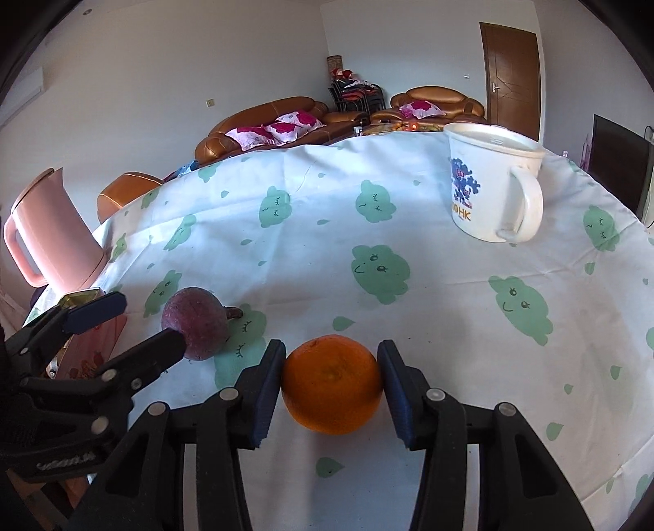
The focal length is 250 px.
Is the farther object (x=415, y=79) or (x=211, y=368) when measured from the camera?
(x=415, y=79)

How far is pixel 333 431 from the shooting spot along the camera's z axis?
96 mm

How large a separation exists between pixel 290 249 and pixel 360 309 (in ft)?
0.328

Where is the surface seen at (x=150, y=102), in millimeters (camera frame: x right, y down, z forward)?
(-1763, -1757, 1488)

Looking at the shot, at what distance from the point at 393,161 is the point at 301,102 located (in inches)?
134.32

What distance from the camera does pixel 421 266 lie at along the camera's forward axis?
19.2cm

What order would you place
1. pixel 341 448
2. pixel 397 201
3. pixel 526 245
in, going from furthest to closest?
pixel 397 201
pixel 526 245
pixel 341 448

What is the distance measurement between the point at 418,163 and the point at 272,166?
0.616ft

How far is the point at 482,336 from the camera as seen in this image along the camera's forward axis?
137 millimetres

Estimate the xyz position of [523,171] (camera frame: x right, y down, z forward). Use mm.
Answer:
(145, -82, 133)

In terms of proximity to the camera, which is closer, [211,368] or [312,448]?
[312,448]

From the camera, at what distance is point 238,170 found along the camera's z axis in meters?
0.314

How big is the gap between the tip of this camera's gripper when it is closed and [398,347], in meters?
0.043

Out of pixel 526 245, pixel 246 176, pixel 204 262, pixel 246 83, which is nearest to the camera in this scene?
pixel 526 245

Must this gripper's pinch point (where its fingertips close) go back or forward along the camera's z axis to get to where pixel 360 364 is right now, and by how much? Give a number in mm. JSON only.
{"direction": "back", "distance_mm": 29}

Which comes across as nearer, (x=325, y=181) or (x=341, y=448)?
(x=341, y=448)

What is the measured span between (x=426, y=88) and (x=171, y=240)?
3817 millimetres

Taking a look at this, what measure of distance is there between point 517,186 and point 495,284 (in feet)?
0.267

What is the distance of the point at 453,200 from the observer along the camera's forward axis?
0.215 m

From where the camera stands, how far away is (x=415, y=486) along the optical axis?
8.6 centimetres

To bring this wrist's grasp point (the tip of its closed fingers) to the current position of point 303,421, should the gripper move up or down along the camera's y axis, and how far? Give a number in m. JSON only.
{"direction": "down", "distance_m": 0.025}

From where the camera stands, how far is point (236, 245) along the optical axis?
26.0 cm

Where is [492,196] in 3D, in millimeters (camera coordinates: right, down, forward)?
(134, -70, 167)

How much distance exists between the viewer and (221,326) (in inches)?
5.96

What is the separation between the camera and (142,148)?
5.454 ft

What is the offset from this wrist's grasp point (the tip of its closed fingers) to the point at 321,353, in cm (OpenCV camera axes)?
(-0.5, -0.6, -2.6)

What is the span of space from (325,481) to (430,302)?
130 millimetres
